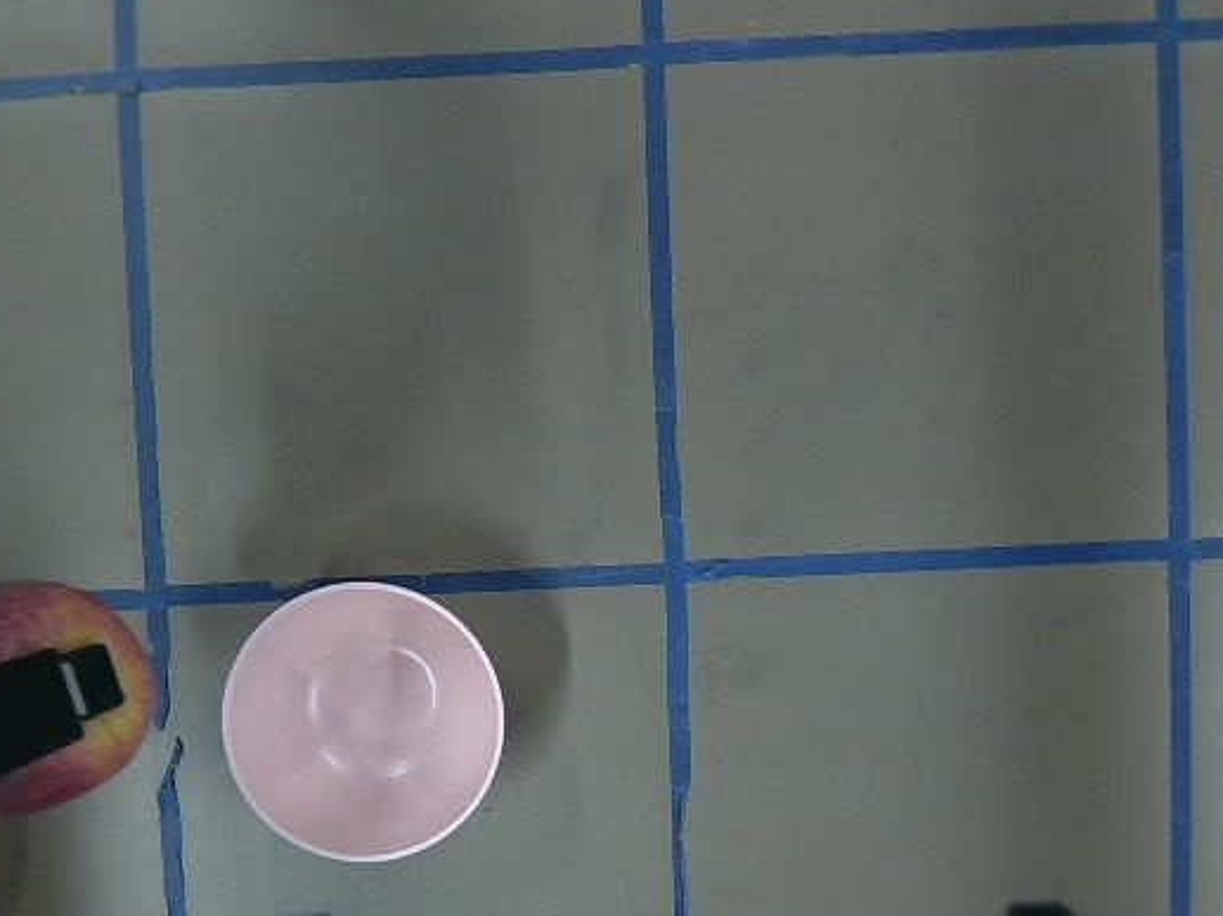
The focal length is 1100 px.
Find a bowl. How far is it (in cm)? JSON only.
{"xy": [365, 701], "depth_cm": 51.8}
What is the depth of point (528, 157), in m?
0.503
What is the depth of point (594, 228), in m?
0.505
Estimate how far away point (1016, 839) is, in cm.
51.9
